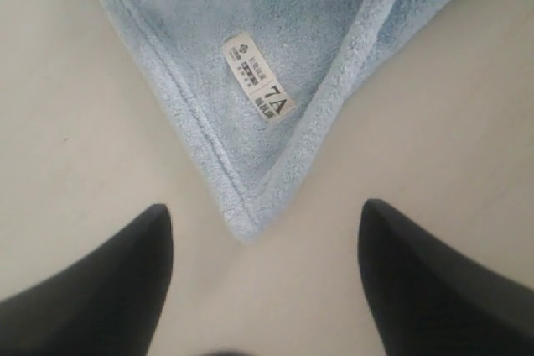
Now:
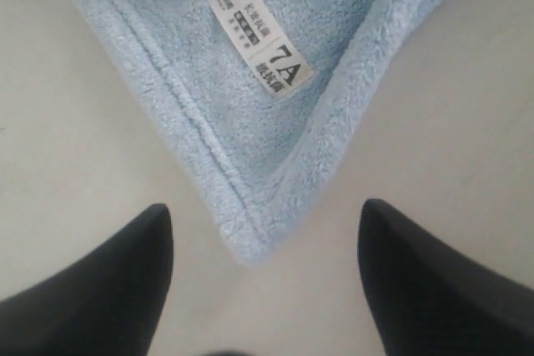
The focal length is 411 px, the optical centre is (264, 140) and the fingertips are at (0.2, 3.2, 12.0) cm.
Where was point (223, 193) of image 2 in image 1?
[227, 190]
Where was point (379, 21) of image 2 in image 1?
[336, 72]
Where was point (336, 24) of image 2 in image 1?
[311, 73]
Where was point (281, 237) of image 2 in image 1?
[267, 219]
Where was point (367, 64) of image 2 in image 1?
[328, 100]
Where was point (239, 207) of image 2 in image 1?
[238, 200]
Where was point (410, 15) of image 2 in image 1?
[357, 69]
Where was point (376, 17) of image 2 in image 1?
[334, 70]
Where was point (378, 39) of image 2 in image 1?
[335, 84]
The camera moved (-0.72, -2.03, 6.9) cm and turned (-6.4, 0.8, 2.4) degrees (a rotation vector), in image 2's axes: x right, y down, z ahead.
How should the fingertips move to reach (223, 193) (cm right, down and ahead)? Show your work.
Same point in image 1: (227, 190)
Lens distortion: small
With the camera's turn undone = (227, 190) rotated by (6.4, -0.8, -2.4) degrees = (223, 146)
Disparity in y = 146 - 193 = -47 px
Pixels from centre = 146 - 140 = 6 px
Depth = (focal length · move down - pixels from centre · move ahead) / disparity = (411 · (-2.03) - 6 · 6.9) / (-47) = (-834.33 - 41.4) / (-47) = -875.73 / (-47) = 18.6 cm
Right of the camera = (x - centre x) · depth / focal length = (223 - 264) · 18.6 / 411 = -1.9 cm
Down from the camera = (y - centre y) · depth / focal length = (193 - 140) · 18.6 / 411 = 2.4 cm
From the fingertips = (right, down, depth) - fingertips = (-1.9, 2.4, 18.6) - (0.2, 3.2, 12.0) = (-2.1, -0.8, 6.6) cm
Would closing now pinch that exact spot? no
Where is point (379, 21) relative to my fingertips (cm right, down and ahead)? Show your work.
Same point in image 1: (336, 72)
Lens distortion: small
With the camera's turn undone = (336, 72) rotated by (6.4, -0.8, -2.4) degrees = (328, 21)
Disparity in x = 328 - 379 = -51 px
Pixels from centre = 328 - 264 = 64 px
Depth = (focal length · move right - pixels from centre · move ahead) / disparity = (411 · (-0.72) - 64 · 6.9) / (-51) = (-295.92 - 441.6) / (-51) = -737.52 / (-51) = 14.5 cm
Right of the camera = (x - centre x) · depth / focal length = (379 - 264) · 14.5 / 411 = 4.1 cm
Down from the camera = (y - centre y) · depth / focal length = (21 - 140) · 14.5 / 411 = -4.2 cm
From the fingertips = (right, down, depth) - fingertips = (4.1, -4.2, 14.5) - (0.2, 3.2, 12.0) = (3.9, -7.4, 2.5) cm
Would closing now pinch that exact spot? no
